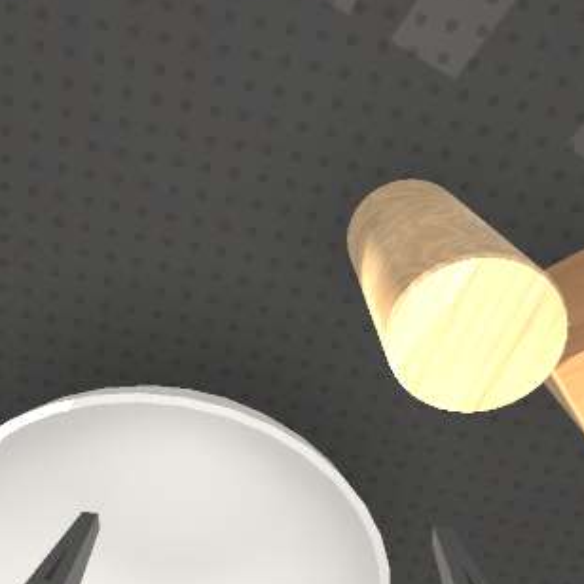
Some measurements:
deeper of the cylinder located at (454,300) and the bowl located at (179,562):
the bowl
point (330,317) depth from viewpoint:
182 mm
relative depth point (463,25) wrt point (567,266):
-28 mm
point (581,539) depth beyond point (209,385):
34 mm
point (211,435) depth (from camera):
196 mm
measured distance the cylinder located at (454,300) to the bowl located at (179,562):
169 mm
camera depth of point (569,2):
142 mm
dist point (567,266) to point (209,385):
122 mm
